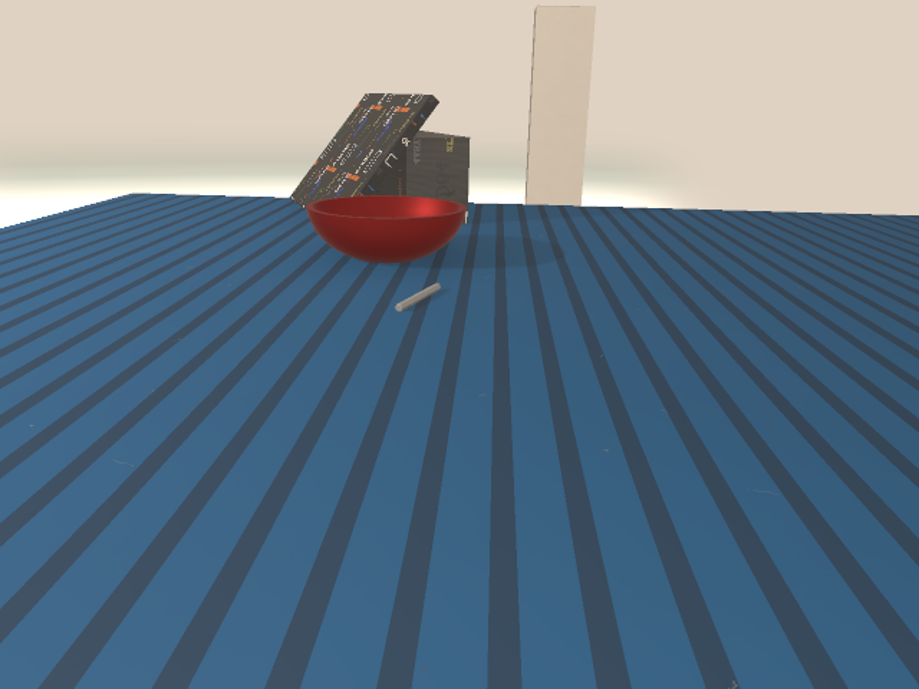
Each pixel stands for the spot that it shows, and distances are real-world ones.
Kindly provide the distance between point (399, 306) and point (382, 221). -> 72 millimeters
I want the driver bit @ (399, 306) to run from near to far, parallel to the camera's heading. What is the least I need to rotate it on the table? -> 22°
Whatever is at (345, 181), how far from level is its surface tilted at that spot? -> 51°
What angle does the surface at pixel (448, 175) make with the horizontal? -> 90°
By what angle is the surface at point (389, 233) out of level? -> 69°
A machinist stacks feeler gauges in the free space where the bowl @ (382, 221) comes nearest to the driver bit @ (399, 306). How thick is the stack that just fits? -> 40 millimeters
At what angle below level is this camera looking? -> 19°
